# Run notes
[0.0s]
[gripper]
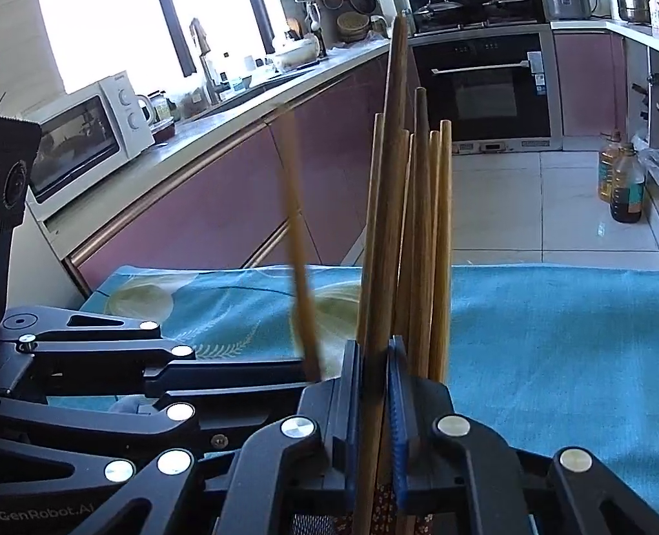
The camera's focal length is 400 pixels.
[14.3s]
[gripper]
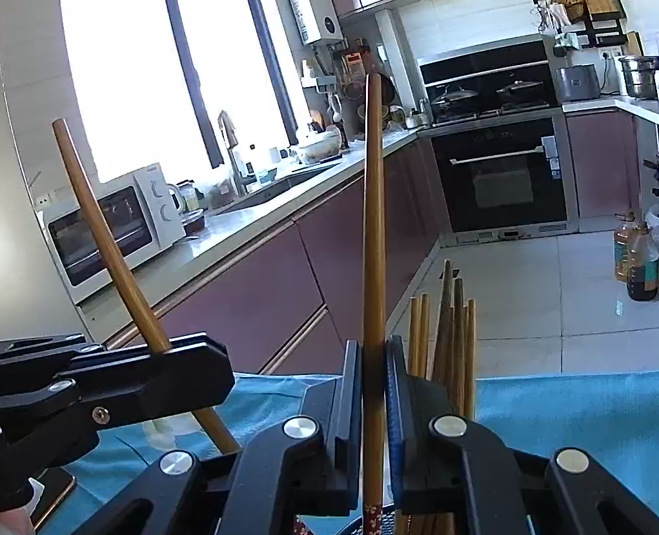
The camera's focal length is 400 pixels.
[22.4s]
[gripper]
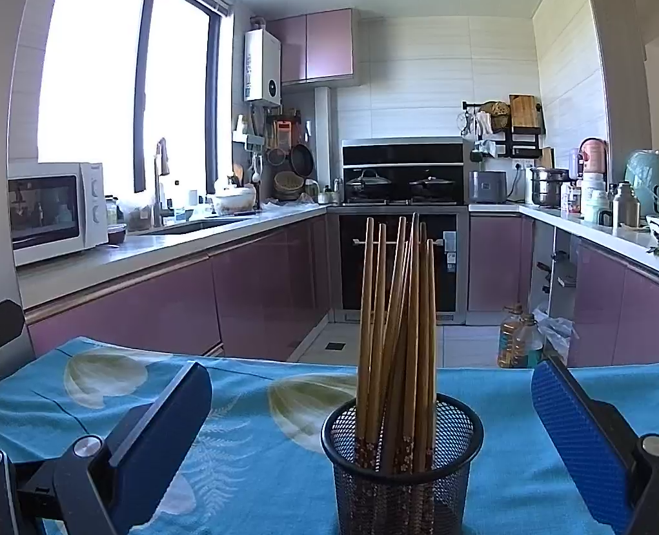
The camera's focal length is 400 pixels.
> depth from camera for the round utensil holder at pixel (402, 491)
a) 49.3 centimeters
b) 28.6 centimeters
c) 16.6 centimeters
c
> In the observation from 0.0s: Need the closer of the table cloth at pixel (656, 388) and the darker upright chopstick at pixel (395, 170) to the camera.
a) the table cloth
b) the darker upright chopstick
b
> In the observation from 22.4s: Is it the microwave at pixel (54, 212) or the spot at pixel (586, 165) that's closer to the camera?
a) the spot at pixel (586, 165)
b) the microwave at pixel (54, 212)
b
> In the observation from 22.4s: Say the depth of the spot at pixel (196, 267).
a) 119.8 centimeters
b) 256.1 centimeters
a
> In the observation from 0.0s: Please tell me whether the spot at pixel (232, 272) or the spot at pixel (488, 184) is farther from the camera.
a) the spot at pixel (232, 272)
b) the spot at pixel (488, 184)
b
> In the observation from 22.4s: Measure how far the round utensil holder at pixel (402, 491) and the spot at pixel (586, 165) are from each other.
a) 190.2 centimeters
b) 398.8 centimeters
a
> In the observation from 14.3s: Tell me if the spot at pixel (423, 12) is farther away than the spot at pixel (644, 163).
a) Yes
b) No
a
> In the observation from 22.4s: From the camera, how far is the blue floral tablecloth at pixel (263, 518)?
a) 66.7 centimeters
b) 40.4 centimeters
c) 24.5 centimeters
c
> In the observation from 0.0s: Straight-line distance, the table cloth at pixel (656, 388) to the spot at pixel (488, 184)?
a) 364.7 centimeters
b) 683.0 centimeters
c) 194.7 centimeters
c
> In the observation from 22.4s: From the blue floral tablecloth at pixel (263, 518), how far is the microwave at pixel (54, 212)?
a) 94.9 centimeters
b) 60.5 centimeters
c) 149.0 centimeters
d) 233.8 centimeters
a
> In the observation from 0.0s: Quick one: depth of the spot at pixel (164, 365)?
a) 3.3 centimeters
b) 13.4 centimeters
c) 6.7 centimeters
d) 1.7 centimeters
b
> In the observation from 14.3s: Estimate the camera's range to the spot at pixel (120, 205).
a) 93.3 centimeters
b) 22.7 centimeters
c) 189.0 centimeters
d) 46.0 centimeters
a
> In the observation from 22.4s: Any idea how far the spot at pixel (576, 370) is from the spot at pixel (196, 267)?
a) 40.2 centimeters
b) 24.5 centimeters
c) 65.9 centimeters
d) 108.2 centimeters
d
